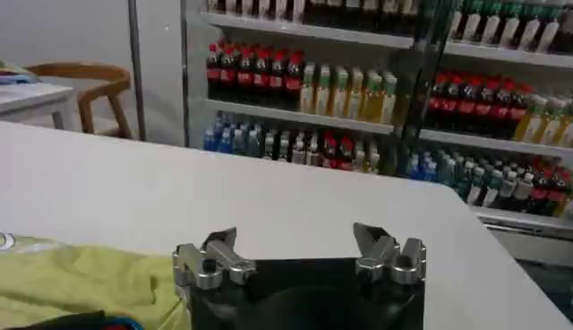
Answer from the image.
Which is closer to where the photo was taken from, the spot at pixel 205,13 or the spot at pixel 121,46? The spot at pixel 205,13.
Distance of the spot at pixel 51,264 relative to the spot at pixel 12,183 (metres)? 0.24 metres.
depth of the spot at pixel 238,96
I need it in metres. 1.37 metres.
